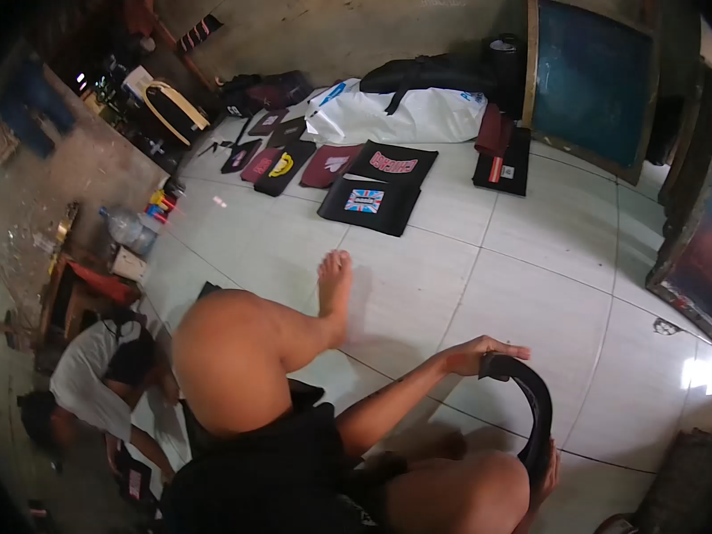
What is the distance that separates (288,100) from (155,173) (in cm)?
94.2

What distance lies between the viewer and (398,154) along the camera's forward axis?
0.878m

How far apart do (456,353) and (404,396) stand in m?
0.118

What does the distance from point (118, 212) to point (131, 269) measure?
1.324 ft

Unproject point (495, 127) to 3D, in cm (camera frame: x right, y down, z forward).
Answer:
(45.4, -46.1, 72.8)

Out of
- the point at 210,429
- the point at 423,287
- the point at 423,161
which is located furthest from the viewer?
the point at 423,161

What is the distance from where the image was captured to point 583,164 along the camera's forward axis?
0.606 metres

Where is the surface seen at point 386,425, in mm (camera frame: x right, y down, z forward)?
(46, 246, 374)

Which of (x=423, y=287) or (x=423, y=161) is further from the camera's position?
(x=423, y=161)

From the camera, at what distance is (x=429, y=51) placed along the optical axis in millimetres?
846

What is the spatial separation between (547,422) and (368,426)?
28.6 centimetres

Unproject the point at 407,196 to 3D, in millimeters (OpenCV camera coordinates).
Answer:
(151, -208, 785)

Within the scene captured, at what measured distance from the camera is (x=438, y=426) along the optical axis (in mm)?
523

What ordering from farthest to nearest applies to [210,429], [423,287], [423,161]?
1. [423,161]
2. [423,287]
3. [210,429]

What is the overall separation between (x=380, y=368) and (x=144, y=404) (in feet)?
3.490

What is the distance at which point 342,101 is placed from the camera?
93.5 cm

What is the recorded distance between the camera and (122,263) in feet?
3.765

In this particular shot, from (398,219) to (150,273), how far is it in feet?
4.651

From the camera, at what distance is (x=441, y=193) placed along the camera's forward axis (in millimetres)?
756

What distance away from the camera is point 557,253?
22.03 inches

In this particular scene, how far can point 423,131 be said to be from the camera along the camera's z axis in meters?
0.828

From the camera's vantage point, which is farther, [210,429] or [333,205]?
[333,205]
